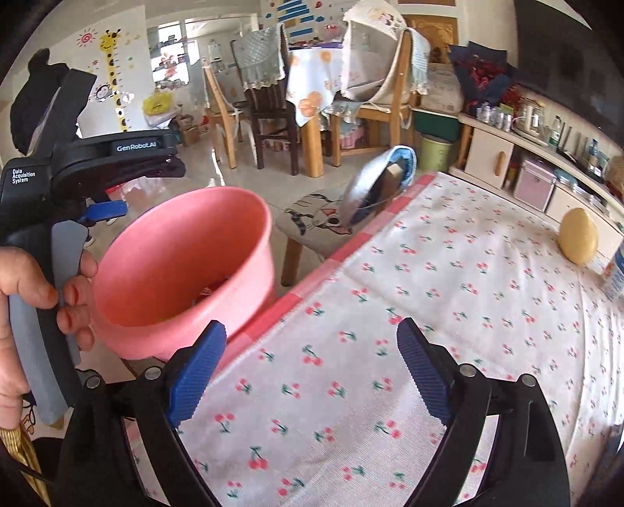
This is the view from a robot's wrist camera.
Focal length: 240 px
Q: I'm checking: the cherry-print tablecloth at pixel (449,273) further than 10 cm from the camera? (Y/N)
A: Y
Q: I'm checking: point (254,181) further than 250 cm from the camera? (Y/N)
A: N
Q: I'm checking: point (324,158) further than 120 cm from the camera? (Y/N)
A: Y
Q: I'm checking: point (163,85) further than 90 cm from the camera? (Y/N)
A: Y
